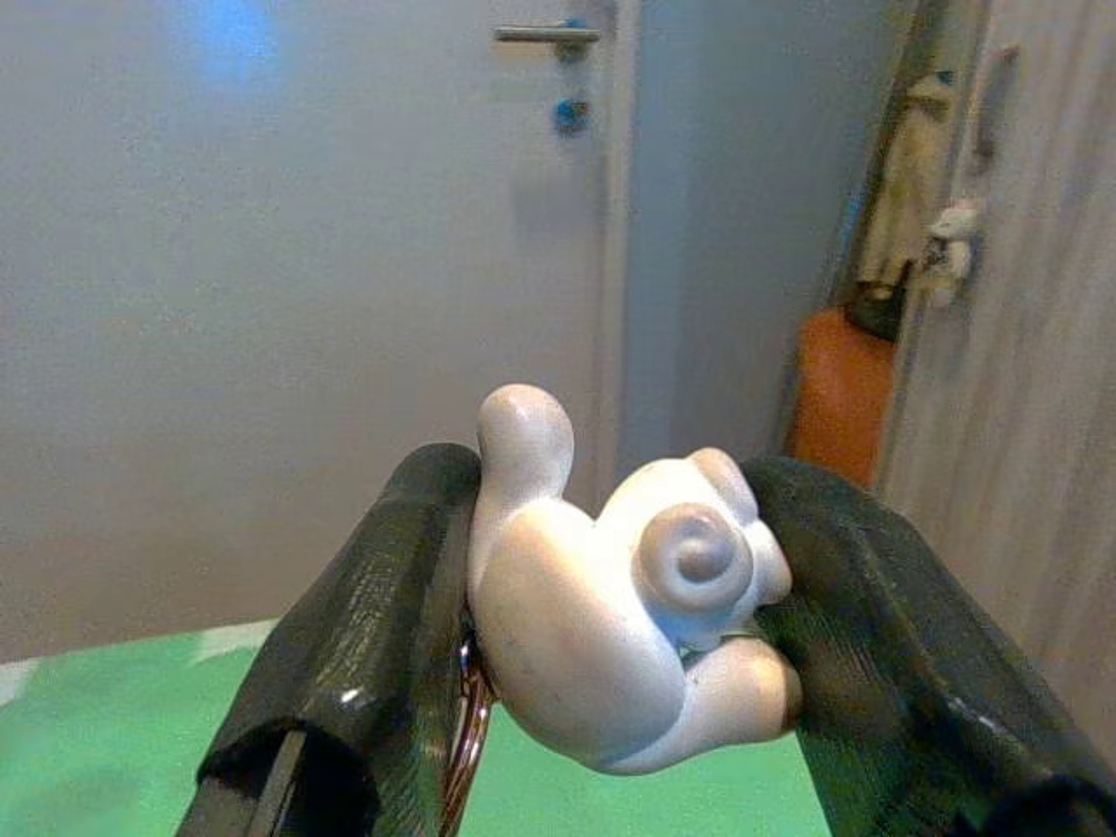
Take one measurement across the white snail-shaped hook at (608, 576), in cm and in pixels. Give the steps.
Actual size ≈ 3.6 cm
Edge pixels: (467, 588), (787, 563)
Apparent size = √((787 − 467)² + (588 − 563)²) = 321 px
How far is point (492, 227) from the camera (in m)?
0.89
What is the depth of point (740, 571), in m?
0.07
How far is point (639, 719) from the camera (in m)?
0.07
